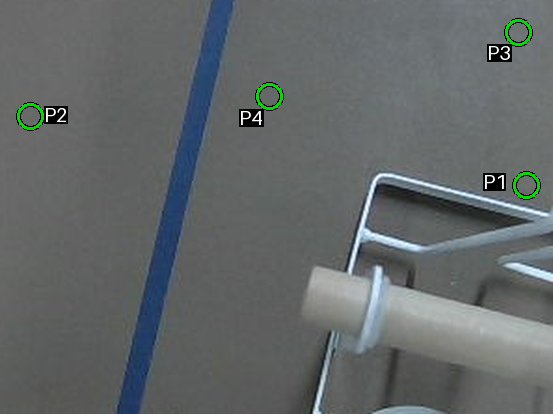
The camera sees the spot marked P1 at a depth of 37 cm.
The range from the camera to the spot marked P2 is 38 cm.
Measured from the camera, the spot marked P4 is 38 cm away.
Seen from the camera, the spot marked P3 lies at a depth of 38 cm.
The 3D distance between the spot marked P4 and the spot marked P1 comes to 12 cm.
